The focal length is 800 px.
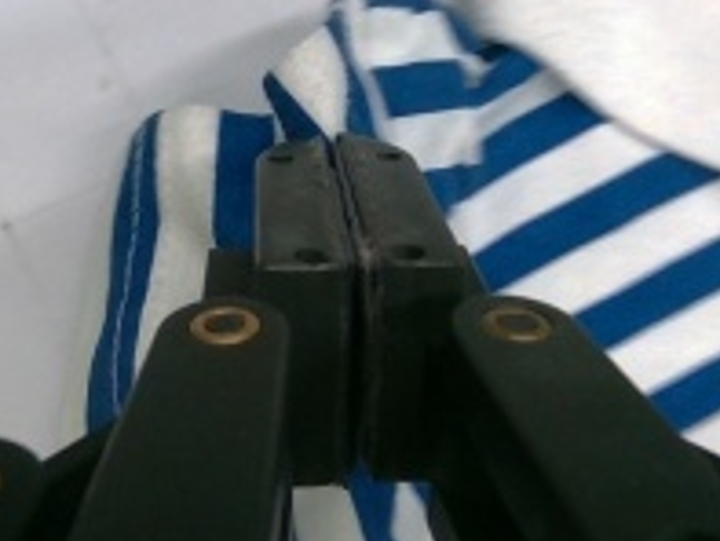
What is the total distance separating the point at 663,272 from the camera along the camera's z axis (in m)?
0.15

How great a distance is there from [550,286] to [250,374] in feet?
0.29

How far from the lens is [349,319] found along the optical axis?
0.09 meters

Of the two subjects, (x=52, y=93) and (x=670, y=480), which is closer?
(x=670, y=480)

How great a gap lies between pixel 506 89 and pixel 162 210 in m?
0.07

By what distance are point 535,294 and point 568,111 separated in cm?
3.7

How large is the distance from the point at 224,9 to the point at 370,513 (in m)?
0.10

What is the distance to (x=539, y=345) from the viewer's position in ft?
0.26

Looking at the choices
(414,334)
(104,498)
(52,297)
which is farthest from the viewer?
(52,297)

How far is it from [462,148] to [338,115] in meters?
0.03

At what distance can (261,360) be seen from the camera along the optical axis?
0.241 feet

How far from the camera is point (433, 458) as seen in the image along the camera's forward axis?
0.290 ft

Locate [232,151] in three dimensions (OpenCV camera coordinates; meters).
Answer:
(-0.021, -0.020, 0.129)

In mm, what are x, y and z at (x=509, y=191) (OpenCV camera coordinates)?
(28, -15, 152)

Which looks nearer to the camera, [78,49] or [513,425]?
[513,425]

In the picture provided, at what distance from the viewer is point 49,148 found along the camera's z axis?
0.453ft

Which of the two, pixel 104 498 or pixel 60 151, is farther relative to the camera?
pixel 60 151

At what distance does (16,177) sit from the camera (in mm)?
136

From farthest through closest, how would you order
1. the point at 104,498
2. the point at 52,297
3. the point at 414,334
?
the point at 52,297 → the point at 414,334 → the point at 104,498

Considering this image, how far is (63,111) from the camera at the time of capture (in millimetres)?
140

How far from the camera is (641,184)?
15.5 cm

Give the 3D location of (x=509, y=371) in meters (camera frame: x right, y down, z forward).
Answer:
(0.013, 0.009, 0.074)
